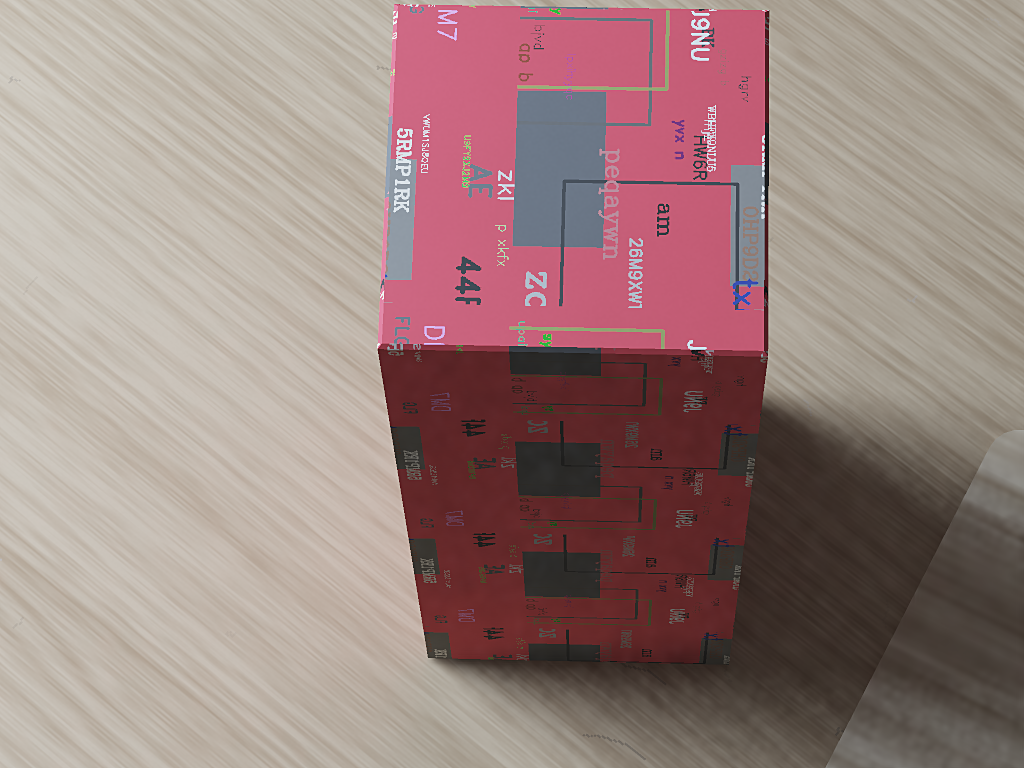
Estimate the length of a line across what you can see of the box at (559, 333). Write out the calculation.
Real span ≈ 7.0 cm
Edges: (378, 331), (767, 337)
Span in the image = √((767 - 378)² + (337 - 331)²) = 389 px
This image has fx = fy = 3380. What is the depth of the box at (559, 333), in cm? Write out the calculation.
Distance = focal length × real span / span in the image = 3380 × 7.0 / 389 = 60.8 cm
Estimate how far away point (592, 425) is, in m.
0.643
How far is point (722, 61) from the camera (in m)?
0.628
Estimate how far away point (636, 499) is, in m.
0.682
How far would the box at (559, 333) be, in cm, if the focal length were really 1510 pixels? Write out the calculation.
Distance = focal length × real span / span in the image = 1510 × 7.0 / 389 = 27.2 cm
